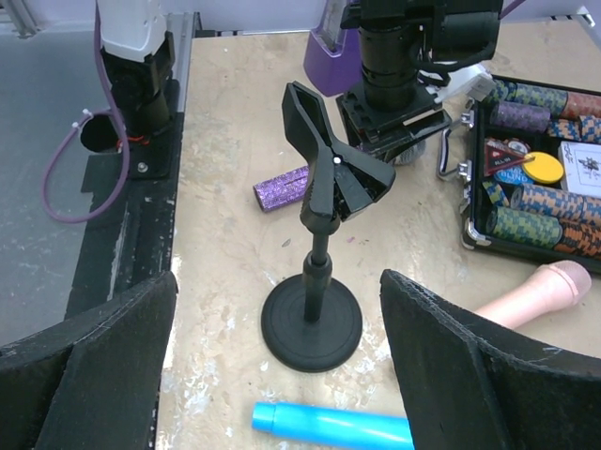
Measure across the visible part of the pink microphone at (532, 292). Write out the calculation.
Physical size ≈ 3.9 cm
Edge pixels: (527, 279), (541, 315)
Size in the image = sqrt((541 - 527)^2 + (315 - 279)^2) = 39 px
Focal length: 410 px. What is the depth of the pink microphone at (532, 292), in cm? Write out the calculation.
Depth = focal length * physical size / size in the image = 410 * 3.9 / 39 = 41.0 cm
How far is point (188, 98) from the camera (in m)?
0.65
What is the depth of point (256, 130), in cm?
60.5
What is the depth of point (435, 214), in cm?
52.1
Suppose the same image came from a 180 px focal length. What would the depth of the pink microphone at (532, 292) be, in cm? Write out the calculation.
Depth = focal length * physical size / size in the image = 180 * 3.9 / 39 = 18.0 cm
